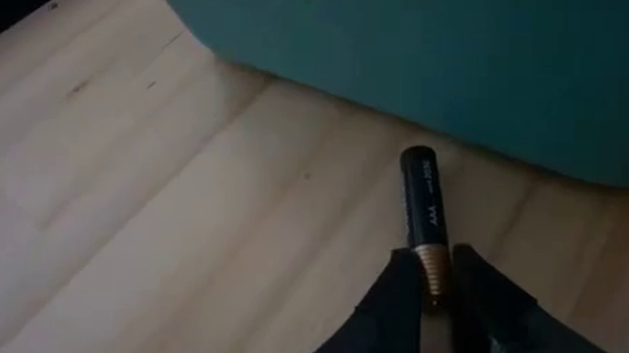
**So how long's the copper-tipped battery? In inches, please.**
1.5 in

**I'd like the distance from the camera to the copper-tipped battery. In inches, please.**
4.0 in

